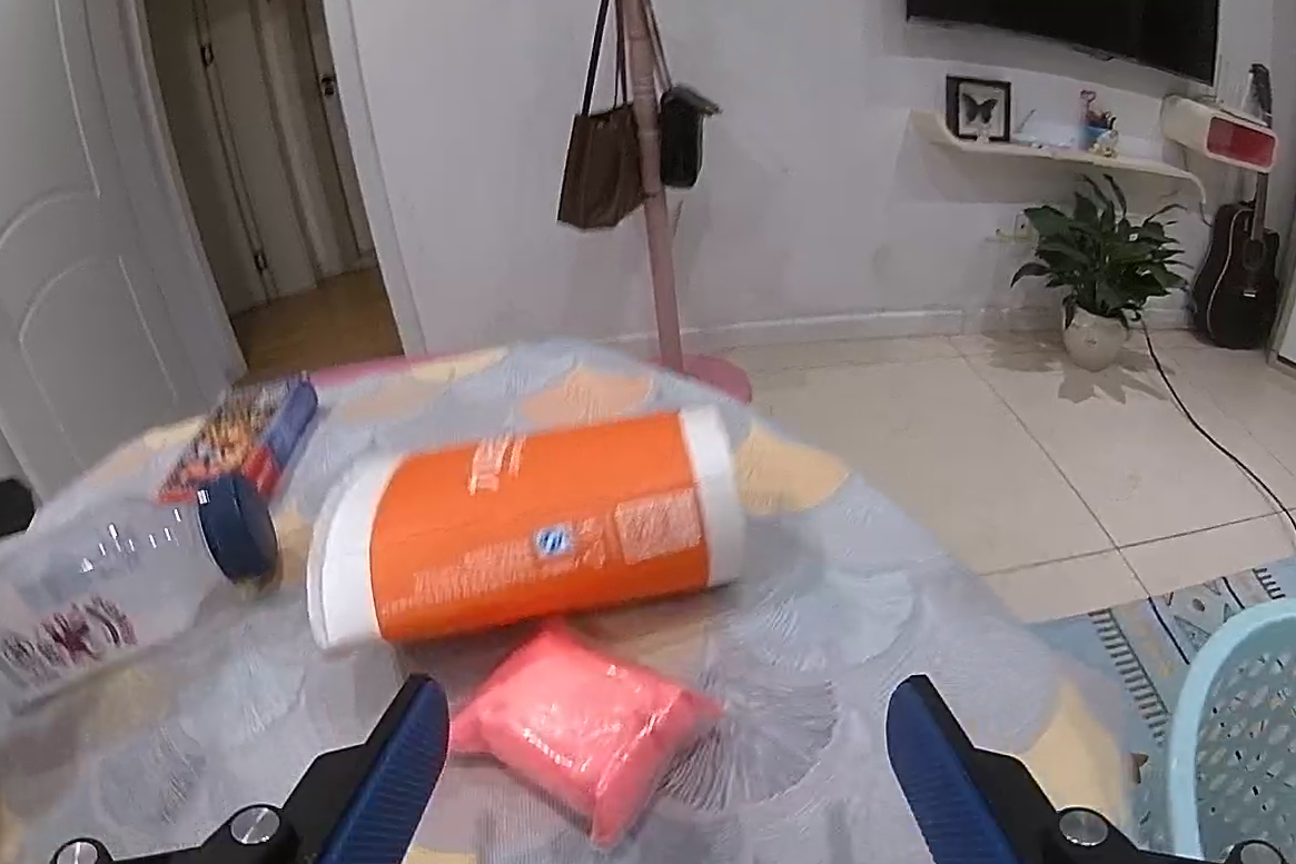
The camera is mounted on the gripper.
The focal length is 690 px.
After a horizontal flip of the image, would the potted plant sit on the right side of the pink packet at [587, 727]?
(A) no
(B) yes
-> (A)
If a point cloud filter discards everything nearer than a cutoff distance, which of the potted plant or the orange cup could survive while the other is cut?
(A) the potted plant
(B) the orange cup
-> (A)
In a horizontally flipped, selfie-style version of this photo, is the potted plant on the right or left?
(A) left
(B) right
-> (A)
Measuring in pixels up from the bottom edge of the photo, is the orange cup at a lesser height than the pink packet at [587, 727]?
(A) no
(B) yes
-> (A)
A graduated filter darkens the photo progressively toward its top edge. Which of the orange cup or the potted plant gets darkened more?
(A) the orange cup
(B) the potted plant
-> (B)
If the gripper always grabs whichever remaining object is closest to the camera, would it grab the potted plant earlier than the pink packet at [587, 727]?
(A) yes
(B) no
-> (B)
